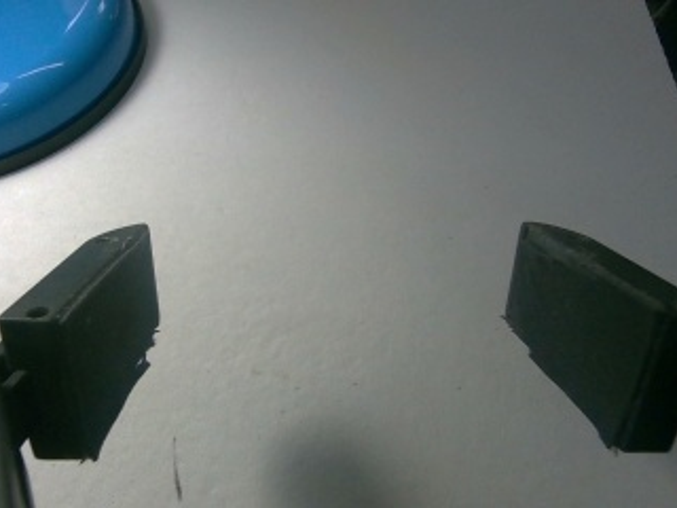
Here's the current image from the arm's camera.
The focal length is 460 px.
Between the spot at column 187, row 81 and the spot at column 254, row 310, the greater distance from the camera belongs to the spot at column 187, row 81.
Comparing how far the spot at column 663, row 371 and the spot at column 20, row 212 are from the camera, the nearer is the spot at column 663, row 371.
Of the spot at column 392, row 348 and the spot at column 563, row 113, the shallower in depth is the spot at column 392, row 348.
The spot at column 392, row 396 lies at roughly 4.9 inches from the camera.
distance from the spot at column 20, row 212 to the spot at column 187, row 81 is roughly 3.2 inches
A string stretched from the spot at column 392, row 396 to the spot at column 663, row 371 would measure 2.7 inches.
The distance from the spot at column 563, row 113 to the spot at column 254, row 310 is 5.5 inches.
